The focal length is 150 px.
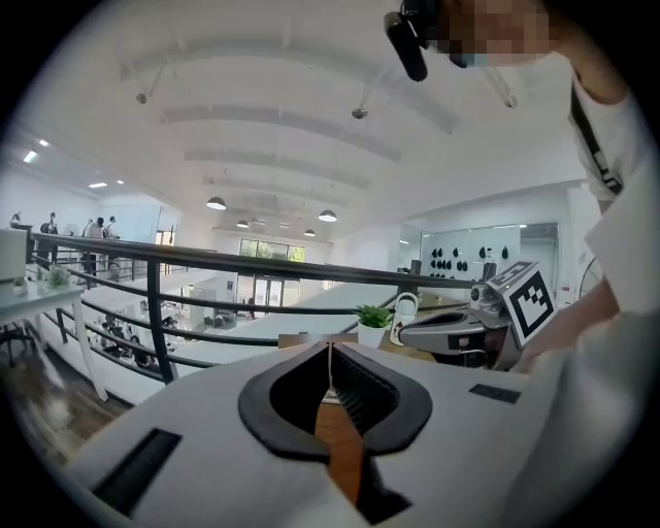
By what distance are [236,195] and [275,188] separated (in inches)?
67.42

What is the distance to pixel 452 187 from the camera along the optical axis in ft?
6.845

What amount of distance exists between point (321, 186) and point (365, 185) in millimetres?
1372

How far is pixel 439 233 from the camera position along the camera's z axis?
4118 mm

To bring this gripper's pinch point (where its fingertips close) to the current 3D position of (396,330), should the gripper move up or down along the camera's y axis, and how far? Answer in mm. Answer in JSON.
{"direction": "down", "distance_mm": 220}

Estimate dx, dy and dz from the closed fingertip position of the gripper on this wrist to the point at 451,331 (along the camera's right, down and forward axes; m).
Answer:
(0.129, 0.023, 0.032)

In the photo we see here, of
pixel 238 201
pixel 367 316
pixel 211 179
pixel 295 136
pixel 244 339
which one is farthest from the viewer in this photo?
pixel 238 201

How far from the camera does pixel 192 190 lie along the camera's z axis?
3.686m

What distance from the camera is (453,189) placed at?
2078mm

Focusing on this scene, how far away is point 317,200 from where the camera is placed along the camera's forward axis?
17.231ft

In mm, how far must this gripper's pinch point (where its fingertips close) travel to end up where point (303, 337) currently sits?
549

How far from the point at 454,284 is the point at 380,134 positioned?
3.201 meters

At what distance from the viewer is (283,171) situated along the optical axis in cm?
396.5

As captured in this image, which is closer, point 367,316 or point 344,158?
point 367,316

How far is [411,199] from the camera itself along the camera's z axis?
117.58 inches

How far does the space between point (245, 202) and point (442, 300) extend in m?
7.404

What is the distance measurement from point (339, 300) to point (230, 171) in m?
4.835

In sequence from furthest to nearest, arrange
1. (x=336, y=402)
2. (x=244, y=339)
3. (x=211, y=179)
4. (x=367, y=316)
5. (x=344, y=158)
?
(x=211, y=179) > (x=344, y=158) > (x=244, y=339) > (x=367, y=316) > (x=336, y=402)

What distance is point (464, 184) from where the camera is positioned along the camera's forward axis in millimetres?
1867

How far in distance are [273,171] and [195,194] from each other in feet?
9.318

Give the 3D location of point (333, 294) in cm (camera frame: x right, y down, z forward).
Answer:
(4.8, 43.8, 225.1)

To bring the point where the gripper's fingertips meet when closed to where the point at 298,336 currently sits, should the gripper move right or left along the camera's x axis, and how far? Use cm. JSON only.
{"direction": "left", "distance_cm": 13.6}

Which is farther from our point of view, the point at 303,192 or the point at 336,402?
the point at 303,192

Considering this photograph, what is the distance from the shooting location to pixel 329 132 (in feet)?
8.819

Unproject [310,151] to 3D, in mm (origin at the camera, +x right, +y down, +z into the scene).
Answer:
(-467, -2742, 3250)

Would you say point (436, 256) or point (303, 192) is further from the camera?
point (303, 192)

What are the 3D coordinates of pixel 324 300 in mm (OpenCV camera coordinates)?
(-86, 517, 2188)
